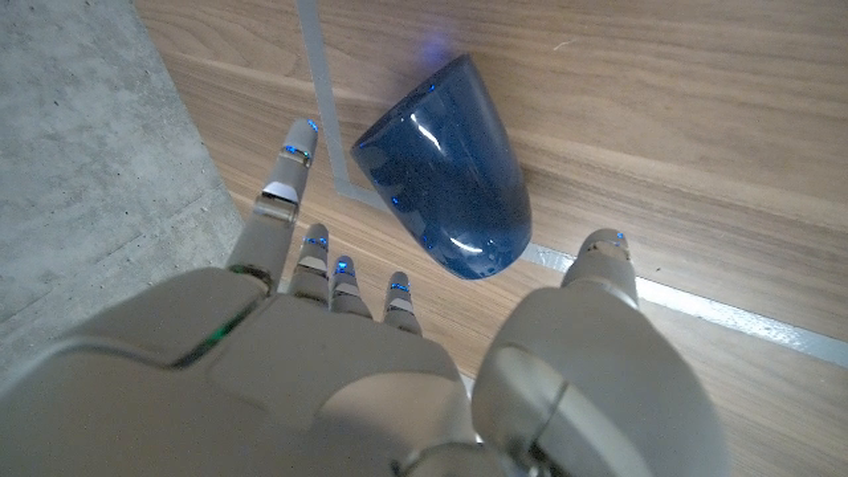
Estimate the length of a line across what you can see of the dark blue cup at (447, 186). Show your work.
Physical size: about 7.4 cm
Endpoints: (400, 220), (508, 143)
Apparent size = sqrt((508 - 400)^2 + (220 - 143)^2) = 133 px
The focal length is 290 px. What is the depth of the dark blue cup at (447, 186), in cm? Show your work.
Distance from the camera = focal length * physical size / apparent size = 290 * 7.4 / 133 = 16.1 cm
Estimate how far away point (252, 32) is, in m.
0.240
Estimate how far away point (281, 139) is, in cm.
30.3
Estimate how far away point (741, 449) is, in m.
0.267
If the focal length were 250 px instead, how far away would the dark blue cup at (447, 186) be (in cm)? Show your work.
Distance from the camera = focal length * physical size / apparent size = 250 * 7.4 / 133 = 13.9 cm
